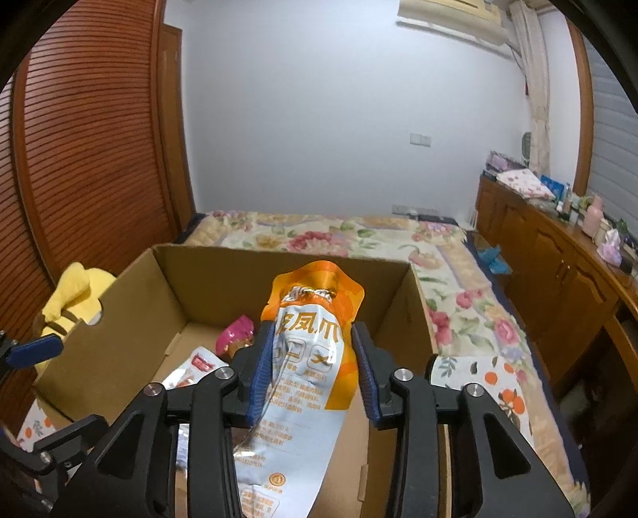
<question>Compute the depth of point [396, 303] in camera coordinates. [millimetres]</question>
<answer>232 mm</answer>
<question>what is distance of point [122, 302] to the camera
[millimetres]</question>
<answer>209 mm</answer>
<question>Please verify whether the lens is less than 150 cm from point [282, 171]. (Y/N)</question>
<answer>N</answer>
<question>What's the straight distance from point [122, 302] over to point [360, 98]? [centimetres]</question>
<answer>187.3 cm</answer>
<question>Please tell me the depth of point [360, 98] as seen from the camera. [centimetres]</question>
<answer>148.0 cm</answer>
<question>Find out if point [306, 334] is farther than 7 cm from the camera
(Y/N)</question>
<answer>Y</answer>
